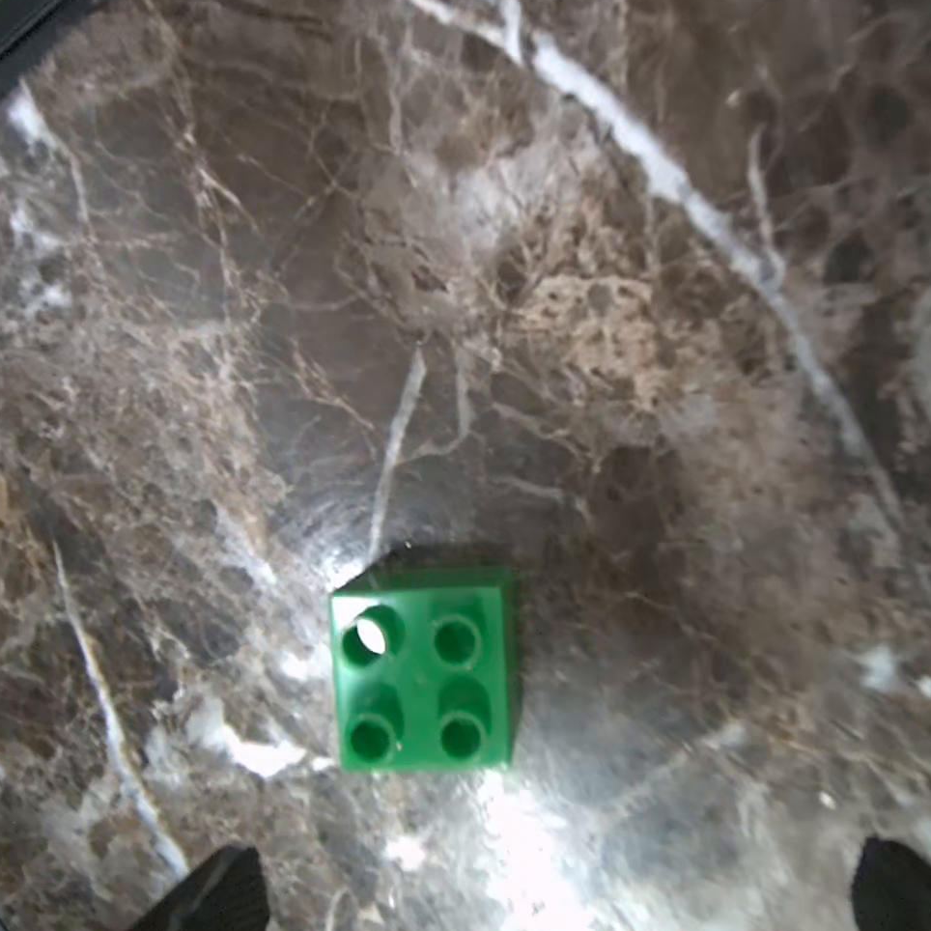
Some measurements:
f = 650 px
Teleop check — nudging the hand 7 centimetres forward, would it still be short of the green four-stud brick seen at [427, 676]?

No.

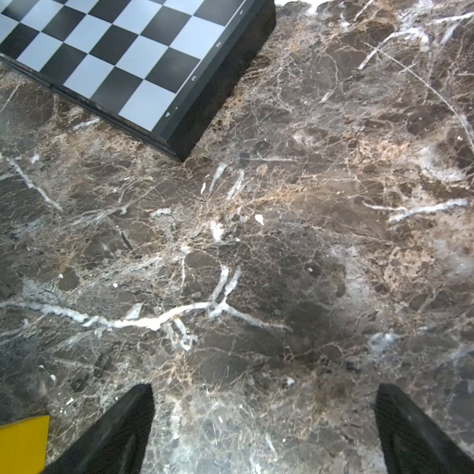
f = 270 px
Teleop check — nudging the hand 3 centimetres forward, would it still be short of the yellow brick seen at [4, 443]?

No.

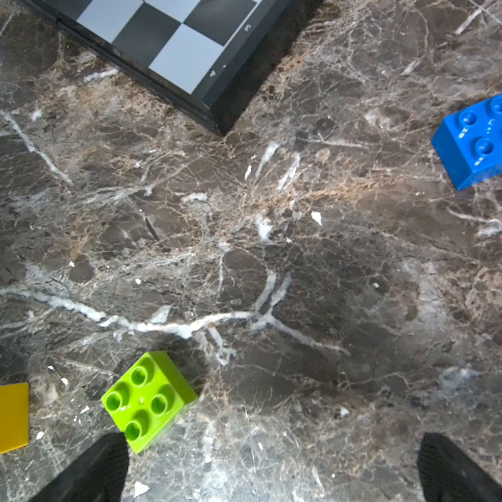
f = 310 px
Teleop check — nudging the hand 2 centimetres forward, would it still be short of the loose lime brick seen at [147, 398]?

Yes.

